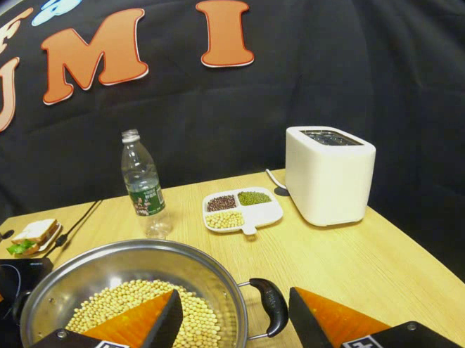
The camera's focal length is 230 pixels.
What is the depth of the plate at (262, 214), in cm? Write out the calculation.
Actual size ≈ 15.1 cm
Opposite edges: (203, 216), (280, 207)
Apparent size = √((280 - 203)² + (216 - 207)²) = 78 px
Distance = focal length · actual size / apparent size = 230 · 15.1 / 78 = 44.5 cm
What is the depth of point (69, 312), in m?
0.200
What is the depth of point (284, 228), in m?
0.389
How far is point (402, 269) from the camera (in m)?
0.245
